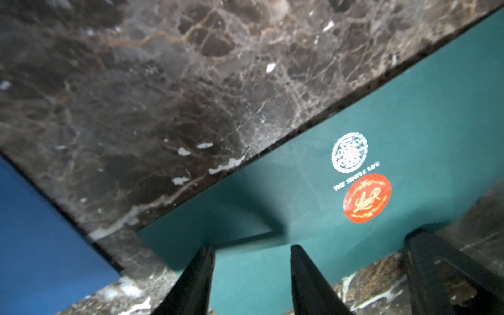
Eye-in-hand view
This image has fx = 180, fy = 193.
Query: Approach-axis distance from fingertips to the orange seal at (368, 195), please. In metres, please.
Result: 0.020m
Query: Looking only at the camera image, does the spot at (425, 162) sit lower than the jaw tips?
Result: no
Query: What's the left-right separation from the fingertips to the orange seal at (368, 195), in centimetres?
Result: right by 7.1cm
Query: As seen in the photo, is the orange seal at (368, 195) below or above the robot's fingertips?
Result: above
